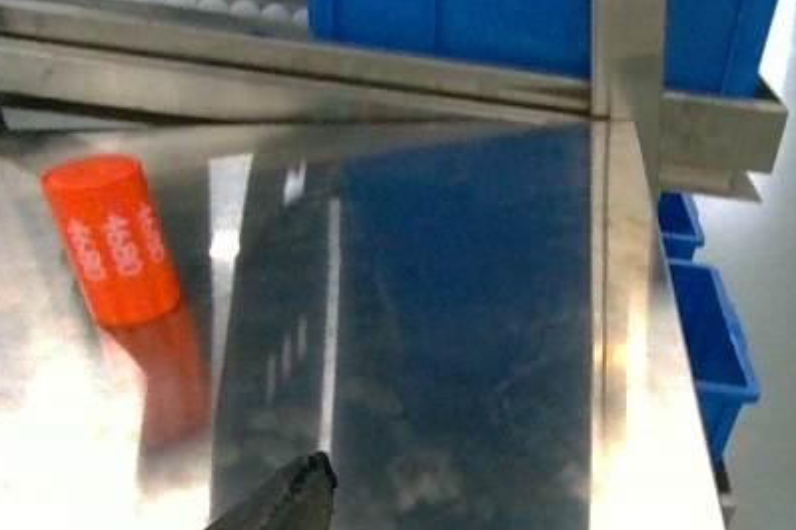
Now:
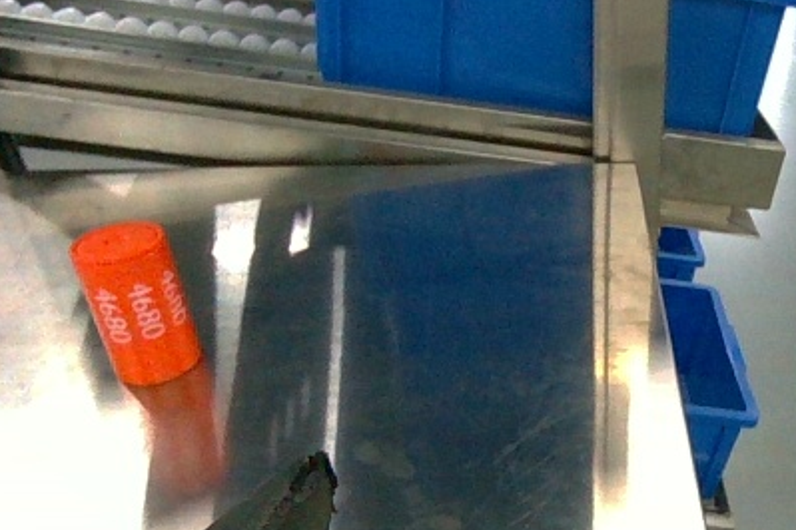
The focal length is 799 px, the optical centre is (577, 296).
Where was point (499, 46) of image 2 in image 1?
[495, 4]
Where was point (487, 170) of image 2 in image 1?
[483, 128]
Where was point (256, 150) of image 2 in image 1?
[246, 108]
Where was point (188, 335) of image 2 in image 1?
[168, 274]
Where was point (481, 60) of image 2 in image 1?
[477, 19]
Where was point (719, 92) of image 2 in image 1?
[720, 51]
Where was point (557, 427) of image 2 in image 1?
[553, 365]
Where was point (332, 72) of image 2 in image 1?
[323, 30]
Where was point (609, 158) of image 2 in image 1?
[607, 116]
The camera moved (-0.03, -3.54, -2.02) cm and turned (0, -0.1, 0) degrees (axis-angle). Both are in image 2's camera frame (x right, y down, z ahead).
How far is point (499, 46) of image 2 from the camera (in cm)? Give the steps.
Same point in image 1: (495, 4)
Lens distortion: small
With the camera's turn undone = (495, 4) rotated by (0, 0.1, 0) degrees = (496, 4)
Disparity in y = 4 - 46 = -42 px
Pixels from centre = 4 - 296 = -292 px
Depth = (focal length × move down - pixels from centre × move ahead) / disparity = (799 × (-3.54) - (-292) × (-2.02)) / (-42) = (-2828.46 - 589.84) / (-42) = -3418.3 / (-42) = 81.4 cm
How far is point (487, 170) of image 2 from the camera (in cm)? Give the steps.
Same point in image 1: (483, 128)
Lens distortion: small
With the camera's turn undone = (483, 128) rotated by (0, 0.1, 0) degrees = (484, 128)
Disparity in y = 128 - 170 = -42 px
Pixels from centre = 128 - 296 = -168 px
Depth = (focal length × move down - pixels from centre × move ahead) / disparity = (799 × (-3.54) - (-168) × (-2.02)) / (-42) = (-2828.46 - 339.36) / (-42) = -3167.82 / (-42) = 75.4 cm
